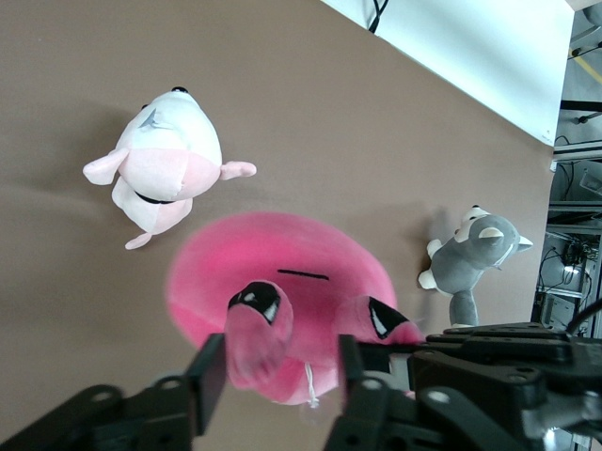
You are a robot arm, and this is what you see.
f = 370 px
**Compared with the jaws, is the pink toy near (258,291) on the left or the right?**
left

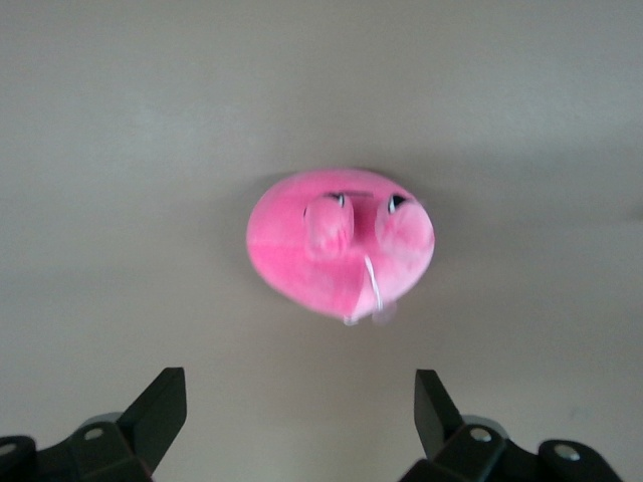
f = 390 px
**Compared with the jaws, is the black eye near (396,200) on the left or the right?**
right

